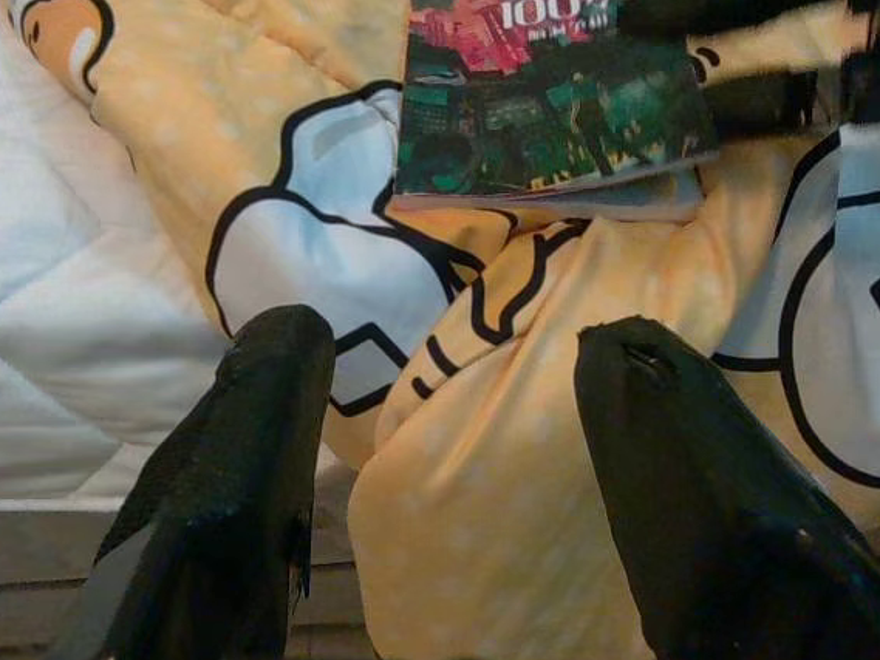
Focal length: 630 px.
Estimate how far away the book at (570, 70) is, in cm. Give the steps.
Real size ~ 13.6 cm
Edges: (407, 63), (695, 77)
Size in the image = sqrt((695 - 407)**2 + (77 - 63)**2) = 288 px
Depth = focal length * real size / size in the image = 630 * 13.6 / 288 = 29.8 cm
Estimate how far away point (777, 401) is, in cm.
27.6
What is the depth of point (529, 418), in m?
0.233
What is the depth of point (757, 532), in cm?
6.0
